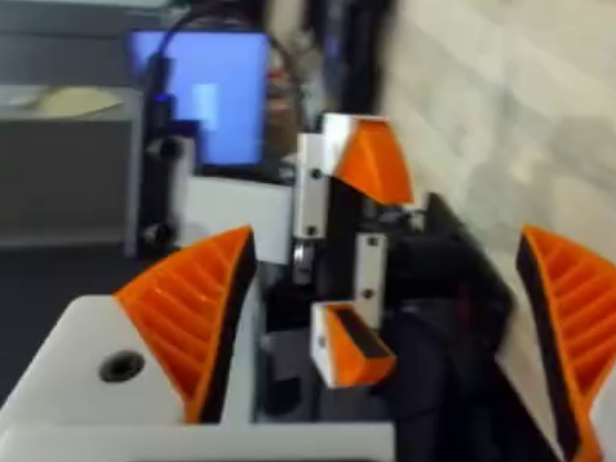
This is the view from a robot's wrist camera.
> What distance separates the spot at pixel (16, 147) from the camera (meters)? Just the number.
3.16
> What distance separates the spot at pixel (411, 54) from the camera (meters)? Just the number.
0.69
> What distance separates the spot at pixel (143, 59) from the camera (meters)? Just the number.
1.65
> What distance separates the spot at pixel (225, 113) from the camera (meters)? Just the number.
1.95
